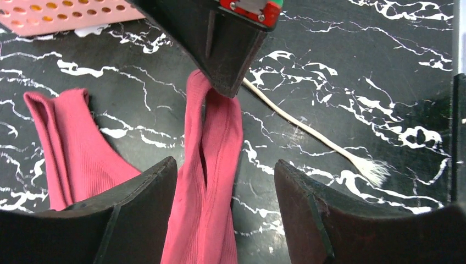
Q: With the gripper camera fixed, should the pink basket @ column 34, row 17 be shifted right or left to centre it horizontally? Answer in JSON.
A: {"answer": "right"}
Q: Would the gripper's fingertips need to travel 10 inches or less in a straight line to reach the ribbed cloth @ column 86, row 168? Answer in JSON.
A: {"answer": true}
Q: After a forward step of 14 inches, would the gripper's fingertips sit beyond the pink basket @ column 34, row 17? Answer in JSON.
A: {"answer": true}
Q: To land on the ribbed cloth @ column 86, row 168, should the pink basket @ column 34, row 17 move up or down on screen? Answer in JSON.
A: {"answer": "down"}
